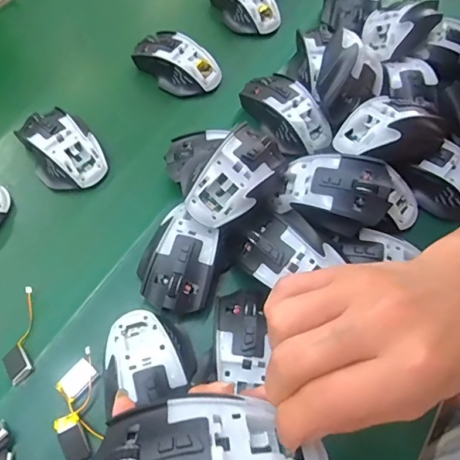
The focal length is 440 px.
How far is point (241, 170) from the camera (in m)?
0.38
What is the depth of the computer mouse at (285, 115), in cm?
48.6
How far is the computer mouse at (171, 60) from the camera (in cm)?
54.1
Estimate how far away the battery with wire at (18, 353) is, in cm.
38.8
